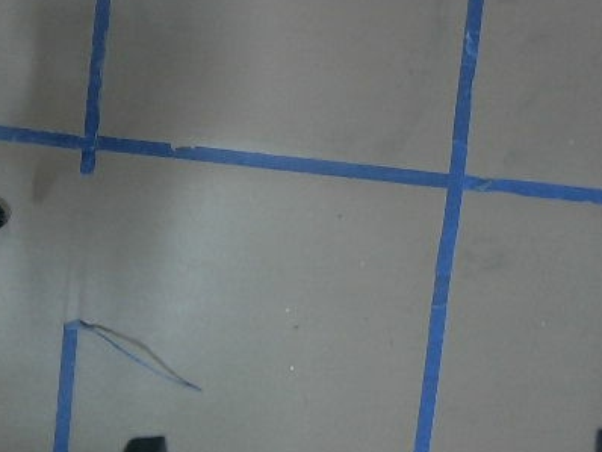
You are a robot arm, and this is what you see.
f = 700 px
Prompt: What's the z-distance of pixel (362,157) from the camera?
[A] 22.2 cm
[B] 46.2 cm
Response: [B] 46.2 cm

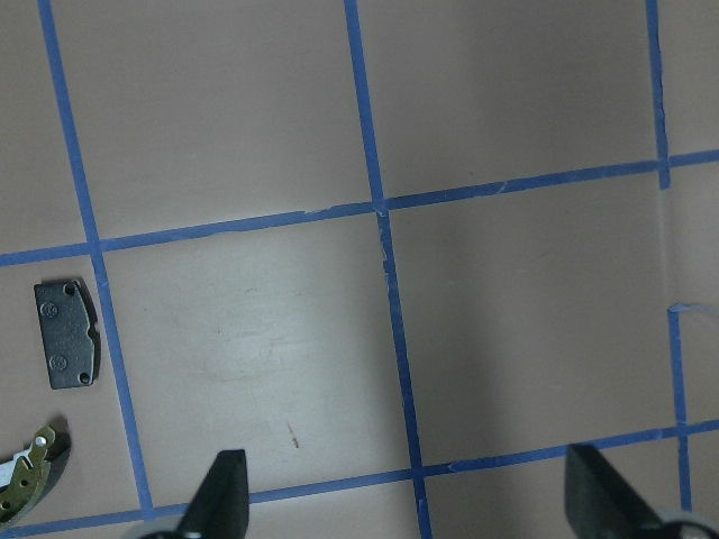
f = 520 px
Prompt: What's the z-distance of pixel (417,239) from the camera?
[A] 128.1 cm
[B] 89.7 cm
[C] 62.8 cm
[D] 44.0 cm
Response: [D] 44.0 cm

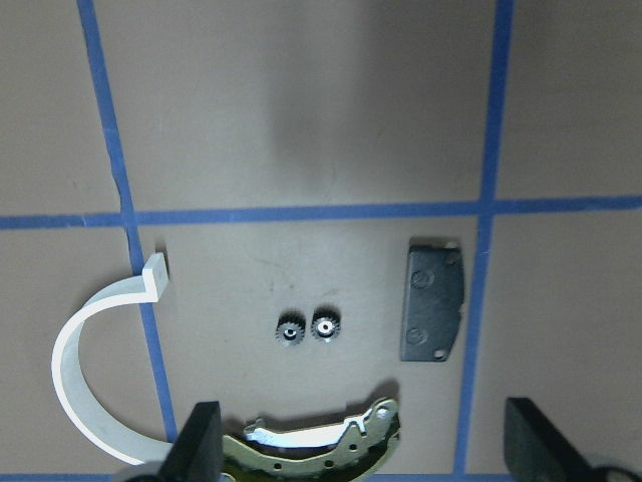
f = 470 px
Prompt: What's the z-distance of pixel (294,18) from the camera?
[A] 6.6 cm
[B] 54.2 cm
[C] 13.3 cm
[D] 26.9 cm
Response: [D] 26.9 cm

